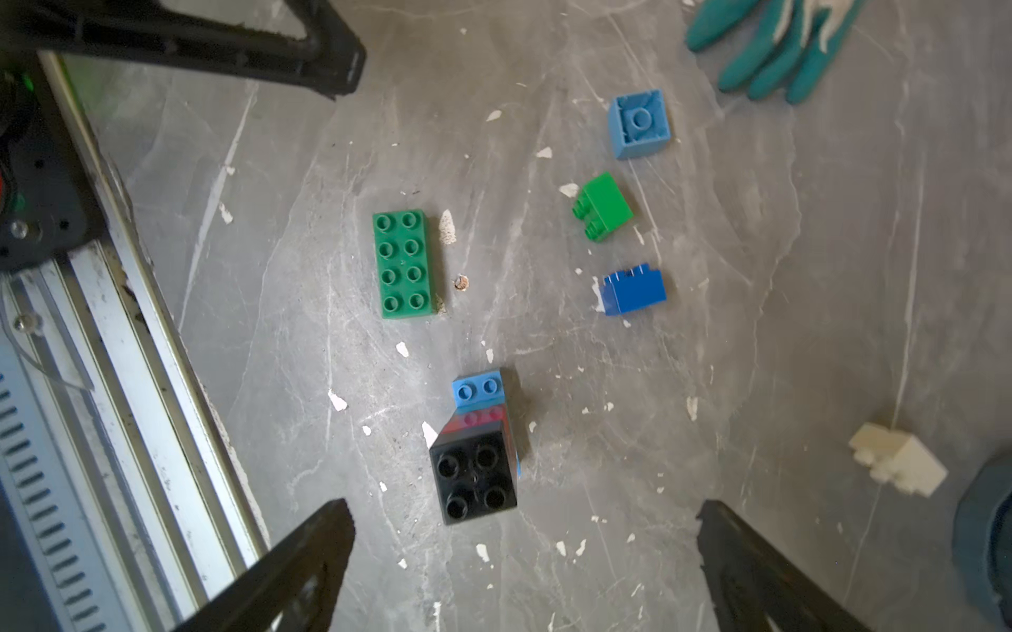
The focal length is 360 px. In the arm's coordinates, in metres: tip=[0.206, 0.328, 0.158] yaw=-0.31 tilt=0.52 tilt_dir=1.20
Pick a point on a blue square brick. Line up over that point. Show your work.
Blue square brick: pixel (479, 391)
Where the gripper would land: (514, 453)
Error right in the picture: about -0.020 m
Error up in the picture: about 0.014 m
Picture right, in the arm's axes = (cos(yaw), sin(yaw)) = (cos(-0.31), sin(-0.31)) = (0.952, -0.305)
Picture up, in the arm's axes = (-sin(yaw), cos(yaw)) = (0.305, 0.952)
Move = error right * picture right + error up * picture up = -0.020 * (0.952, -0.305) + 0.014 * (0.305, 0.952) = (-0.015, 0.019) m
New position = tip + move = (0.206, 0.328) + (-0.015, 0.019) = (0.191, 0.347) m
Length of the move = sqrt((-0.015)^2 + 0.019^2) = 0.024 m
Lined up to begin with (within 0.02 m)? 0.024 >= 0.02, so no
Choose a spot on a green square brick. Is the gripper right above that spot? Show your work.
Green square brick: pixel (398, 229)
Where the gripper would land: (514, 453)
Error right in the picture: about -0.073 m
Error up in the picture: about 0.110 m
Picture right, in the arm's axes = (cos(yaw), sin(yaw)) = (cos(-0.31), sin(-0.31)) = (0.952, -0.305)
Picture up, in the arm's axes = (-sin(yaw), cos(yaw)) = (0.305, 0.952)
Move = error right * picture right + error up * picture up = -0.073 * (0.952, -0.305) + 0.110 * (0.305, 0.952) = (-0.036, 0.127) m
New position = tip + move = (0.206, 0.328) + (-0.036, 0.127) = (0.170, 0.455) m
Length of the move = sqrt((-0.036)^2 + 0.127^2) = 0.132 m
Lined up (within 0.02 m)? 0.132 >= 0.02, so no
